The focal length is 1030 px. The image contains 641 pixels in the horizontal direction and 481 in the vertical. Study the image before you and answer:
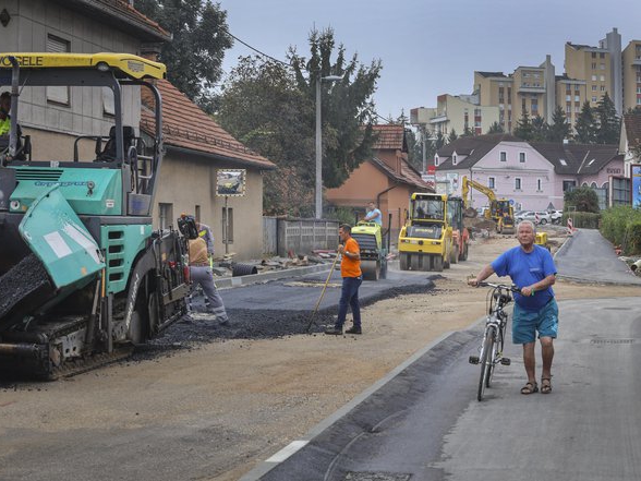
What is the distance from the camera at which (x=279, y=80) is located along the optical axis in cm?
5271

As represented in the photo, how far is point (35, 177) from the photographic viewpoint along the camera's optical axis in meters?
11.3

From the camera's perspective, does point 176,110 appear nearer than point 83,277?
No

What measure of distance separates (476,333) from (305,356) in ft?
14.6

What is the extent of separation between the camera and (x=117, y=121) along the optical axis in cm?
1191

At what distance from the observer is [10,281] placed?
1041cm

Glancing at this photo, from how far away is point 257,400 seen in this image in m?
9.83

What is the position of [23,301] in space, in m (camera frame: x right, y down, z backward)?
(-2.96, 0.61, -10.33)

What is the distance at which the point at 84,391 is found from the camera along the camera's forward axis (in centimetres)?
1022

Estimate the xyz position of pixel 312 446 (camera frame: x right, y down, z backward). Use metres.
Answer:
(-0.06, 1.52, -7.62)

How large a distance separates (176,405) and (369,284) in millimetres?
20067

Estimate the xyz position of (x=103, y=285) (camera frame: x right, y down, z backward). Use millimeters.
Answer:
(-2353, 484, -11187)

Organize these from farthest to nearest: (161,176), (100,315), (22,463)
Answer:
(161,176)
(100,315)
(22,463)

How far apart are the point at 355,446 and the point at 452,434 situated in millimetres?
980

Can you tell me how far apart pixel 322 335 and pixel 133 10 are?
44.9 ft

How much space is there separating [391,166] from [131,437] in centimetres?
6197

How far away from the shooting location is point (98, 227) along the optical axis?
36.8 feet

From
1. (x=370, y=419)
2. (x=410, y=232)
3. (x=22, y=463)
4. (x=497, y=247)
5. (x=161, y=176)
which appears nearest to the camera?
(x=22, y=463)

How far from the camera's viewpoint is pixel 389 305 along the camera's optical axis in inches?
896

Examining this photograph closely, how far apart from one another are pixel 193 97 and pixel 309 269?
20881 millimetres

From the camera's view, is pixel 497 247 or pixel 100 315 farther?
pixel 497 247

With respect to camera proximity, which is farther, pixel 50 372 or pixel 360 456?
pixel 50 372

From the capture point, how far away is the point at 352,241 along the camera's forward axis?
17.0m
